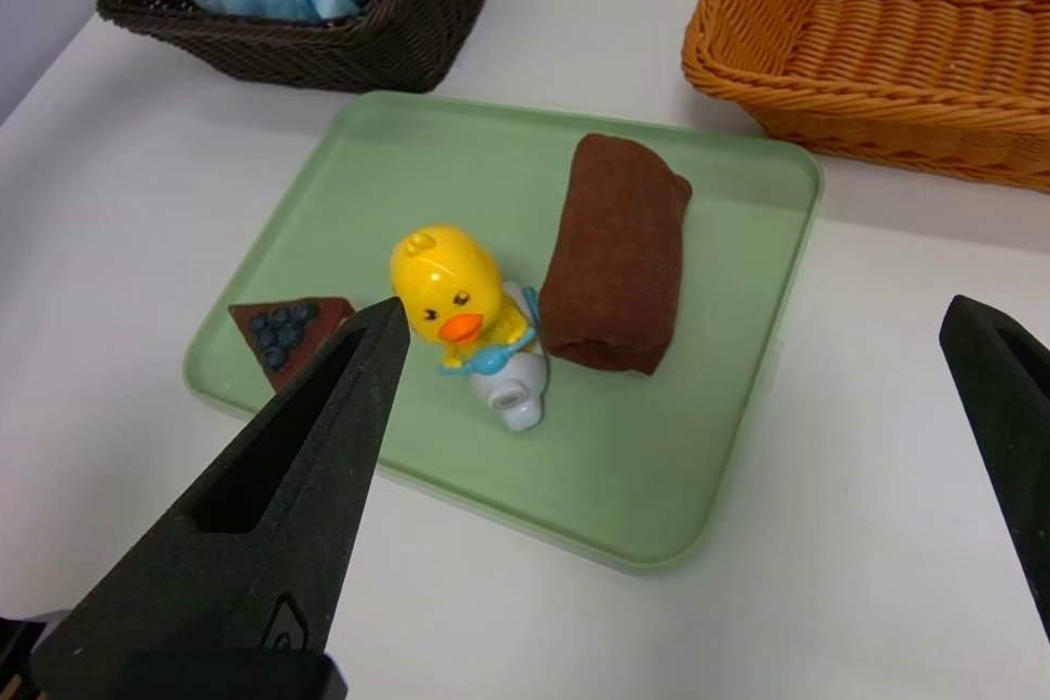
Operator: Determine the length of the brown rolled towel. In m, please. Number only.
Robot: 0.126
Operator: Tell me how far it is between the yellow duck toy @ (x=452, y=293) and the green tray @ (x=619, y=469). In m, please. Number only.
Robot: 0.130
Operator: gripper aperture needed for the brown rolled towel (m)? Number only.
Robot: 0.070
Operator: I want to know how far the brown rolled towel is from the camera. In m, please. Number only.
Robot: 0.353
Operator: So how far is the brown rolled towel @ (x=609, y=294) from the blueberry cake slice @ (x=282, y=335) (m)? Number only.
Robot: 0.203
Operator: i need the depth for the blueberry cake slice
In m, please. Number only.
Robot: 0.412
